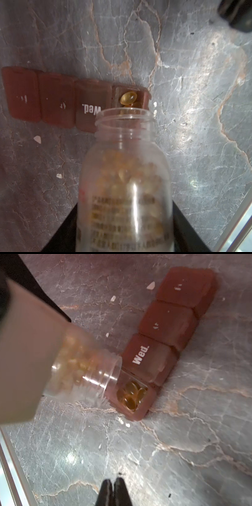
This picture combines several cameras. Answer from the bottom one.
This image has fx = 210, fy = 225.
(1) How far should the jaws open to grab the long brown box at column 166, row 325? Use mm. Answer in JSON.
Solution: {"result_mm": 37}
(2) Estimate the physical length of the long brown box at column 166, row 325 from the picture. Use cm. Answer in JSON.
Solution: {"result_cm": 11.4}
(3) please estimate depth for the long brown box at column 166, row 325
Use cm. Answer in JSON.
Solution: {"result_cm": 15.2}
